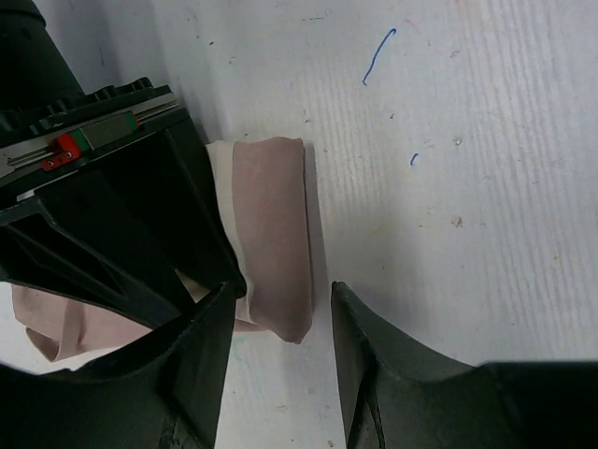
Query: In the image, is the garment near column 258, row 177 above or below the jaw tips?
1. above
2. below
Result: 1.
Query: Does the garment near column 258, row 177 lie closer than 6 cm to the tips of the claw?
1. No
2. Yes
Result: 2.
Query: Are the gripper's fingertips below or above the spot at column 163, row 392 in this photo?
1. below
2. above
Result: 2.
